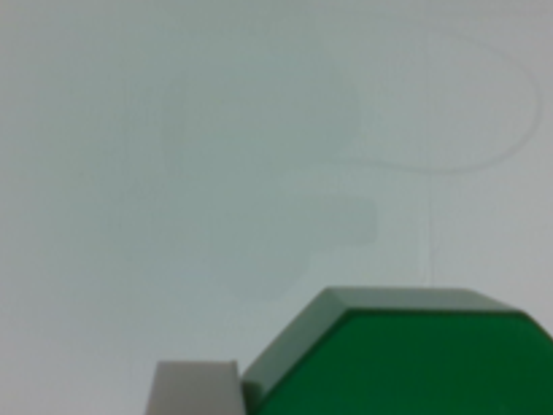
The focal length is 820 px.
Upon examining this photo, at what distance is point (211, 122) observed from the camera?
1.045 feet

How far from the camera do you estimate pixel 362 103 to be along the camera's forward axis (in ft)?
1.061

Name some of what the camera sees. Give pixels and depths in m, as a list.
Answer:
- dark-green octagonal block (438, 400): 0.109 m

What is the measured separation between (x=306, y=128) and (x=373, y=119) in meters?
0.026

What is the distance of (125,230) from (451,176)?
12.9 cm

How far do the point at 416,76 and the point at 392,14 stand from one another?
0.085 feet

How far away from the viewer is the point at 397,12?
0.322 meters

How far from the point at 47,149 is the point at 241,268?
0.088m

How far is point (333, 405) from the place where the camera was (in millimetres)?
108

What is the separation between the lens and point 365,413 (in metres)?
0.108

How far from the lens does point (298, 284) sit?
0.326 m

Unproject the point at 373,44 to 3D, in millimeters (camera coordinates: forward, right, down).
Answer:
(322, 38, -63)

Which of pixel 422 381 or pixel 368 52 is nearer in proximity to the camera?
pixel 422 381

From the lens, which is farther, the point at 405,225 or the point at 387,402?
the point at 405,225

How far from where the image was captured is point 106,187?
317 mm

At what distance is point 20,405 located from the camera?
32.0 centimetres

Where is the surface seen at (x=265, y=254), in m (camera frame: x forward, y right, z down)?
(0.324, -0.004, 0.018)
